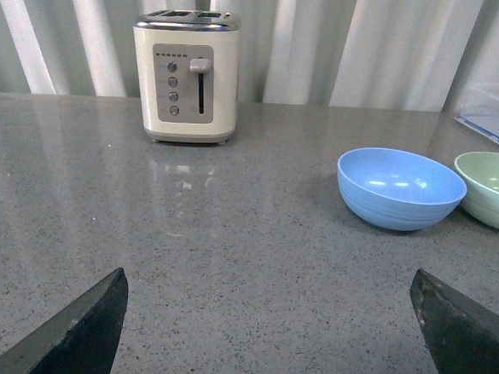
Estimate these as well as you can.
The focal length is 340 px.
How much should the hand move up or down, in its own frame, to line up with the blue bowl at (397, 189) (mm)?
down 121
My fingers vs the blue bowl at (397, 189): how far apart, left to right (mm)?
right 196
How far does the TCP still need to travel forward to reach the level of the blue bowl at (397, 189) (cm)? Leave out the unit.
30.3
